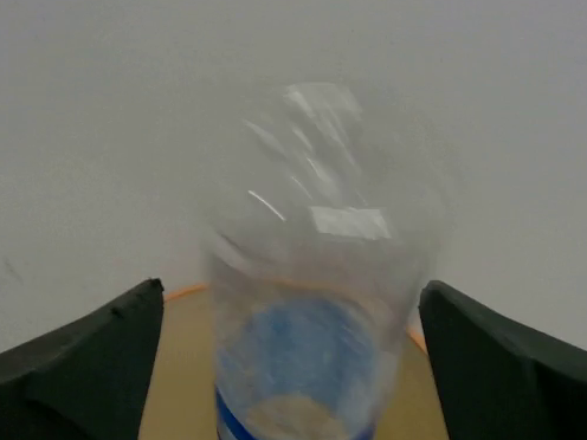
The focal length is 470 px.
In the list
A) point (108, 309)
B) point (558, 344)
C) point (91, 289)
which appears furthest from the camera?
point (91, 289)

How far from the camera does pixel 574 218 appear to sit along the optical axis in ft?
0.968

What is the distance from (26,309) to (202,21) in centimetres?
34.4

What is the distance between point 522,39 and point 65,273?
40.3 cm

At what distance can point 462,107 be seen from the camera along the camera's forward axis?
277 millimetres

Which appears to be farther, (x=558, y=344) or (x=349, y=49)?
(x=349, y=49)

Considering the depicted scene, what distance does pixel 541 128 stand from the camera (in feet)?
0.896

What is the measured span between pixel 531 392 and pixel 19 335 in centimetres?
52.7

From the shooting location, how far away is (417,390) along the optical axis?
0.283 meters

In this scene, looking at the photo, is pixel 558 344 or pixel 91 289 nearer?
pixel 558 344

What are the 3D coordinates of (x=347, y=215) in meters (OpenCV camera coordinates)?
(0.038, -0.003, 0.330)

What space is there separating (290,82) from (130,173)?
146mm

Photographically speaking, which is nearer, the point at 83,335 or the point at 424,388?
the point at 83,335

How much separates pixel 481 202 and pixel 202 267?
0.719 ft

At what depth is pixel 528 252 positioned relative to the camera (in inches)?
12.36

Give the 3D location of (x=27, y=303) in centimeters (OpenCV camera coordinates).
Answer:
(-26.0, 8.2, 45.6)

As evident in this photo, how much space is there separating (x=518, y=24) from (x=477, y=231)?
0.430 ft

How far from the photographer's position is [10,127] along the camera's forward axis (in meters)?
0.361

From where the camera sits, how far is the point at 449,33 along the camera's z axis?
0.852ft

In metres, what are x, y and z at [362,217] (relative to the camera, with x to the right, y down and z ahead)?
(0.049, -0.002, 0.328)

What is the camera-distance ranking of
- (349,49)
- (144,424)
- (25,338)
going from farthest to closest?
(25,338), (144,424), (349,49)

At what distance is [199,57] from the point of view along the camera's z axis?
0.980 ft

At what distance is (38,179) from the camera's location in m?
0.379
